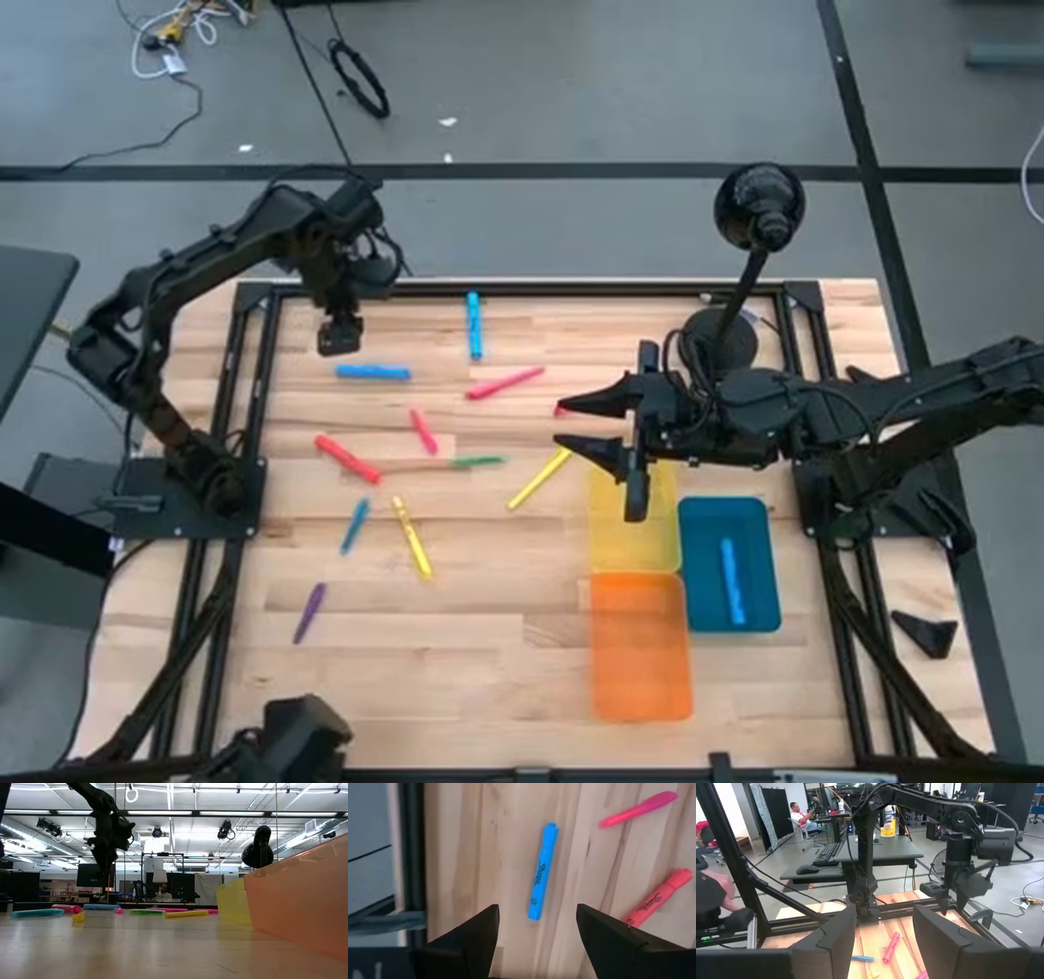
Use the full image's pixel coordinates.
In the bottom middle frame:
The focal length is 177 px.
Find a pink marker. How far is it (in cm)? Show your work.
Position in the image: (639, 808)
Endpoints: (598, 826), (675, 793)
Size in pixels = √((675 − 598)² + (826 − 793)²) = 84 px
Real size ≈ 9.3 cm
Distance from the camera = focal length × real size / size in pixels = 177 × 9.3 / 84 = 19.6 cm
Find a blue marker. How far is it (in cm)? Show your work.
Position in the image: (539, 886)
Endpoints: (533, 919), (552, 822)
Size in pixels = √((552 − 533)² + (919 − 822)²) = 99 px
Real size ≈ 12.1 cm
Distance from the camera = focal length × real size / size in pixels = 177 × 12.1 / 99 = 21.6 cm
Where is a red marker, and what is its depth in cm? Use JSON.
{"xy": [658, 896], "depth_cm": 22.9}
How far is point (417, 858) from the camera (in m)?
0.20
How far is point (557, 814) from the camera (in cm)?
20.8
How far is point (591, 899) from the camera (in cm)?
23.5
